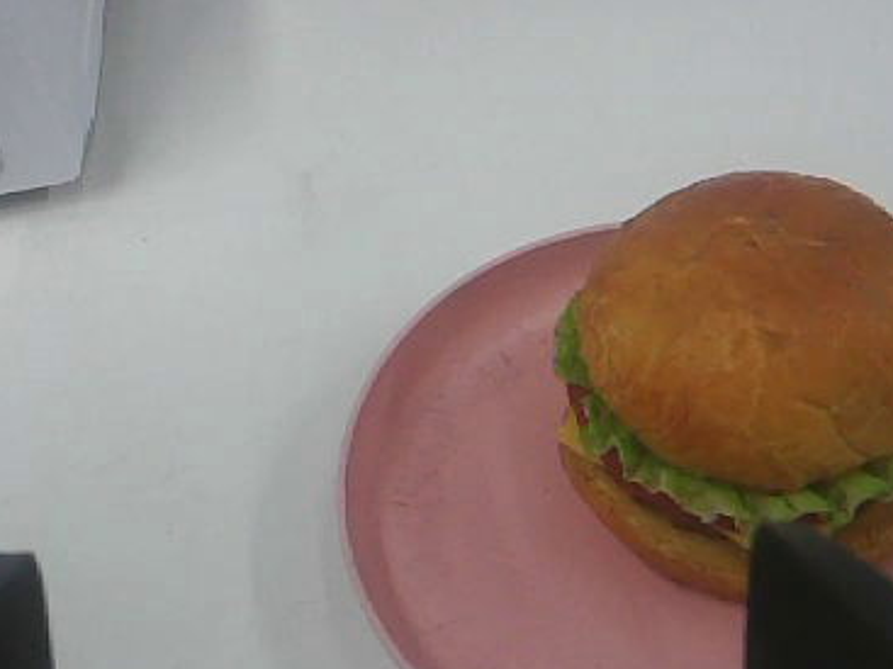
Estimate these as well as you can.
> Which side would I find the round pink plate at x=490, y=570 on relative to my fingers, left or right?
Right.
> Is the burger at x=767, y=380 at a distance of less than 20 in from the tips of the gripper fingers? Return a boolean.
True
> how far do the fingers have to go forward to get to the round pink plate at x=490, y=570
Approximately 22.9 cm.
